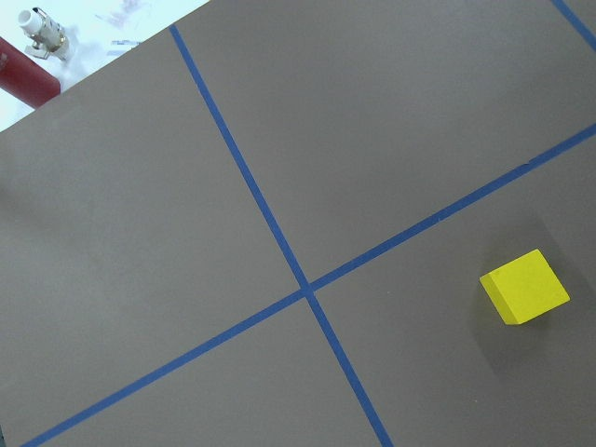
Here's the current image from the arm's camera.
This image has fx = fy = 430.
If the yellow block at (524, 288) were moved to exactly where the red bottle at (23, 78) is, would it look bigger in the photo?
No
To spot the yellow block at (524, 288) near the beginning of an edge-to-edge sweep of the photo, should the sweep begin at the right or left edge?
Right
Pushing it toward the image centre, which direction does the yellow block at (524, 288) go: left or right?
Left
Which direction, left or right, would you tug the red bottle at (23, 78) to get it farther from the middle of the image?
Left
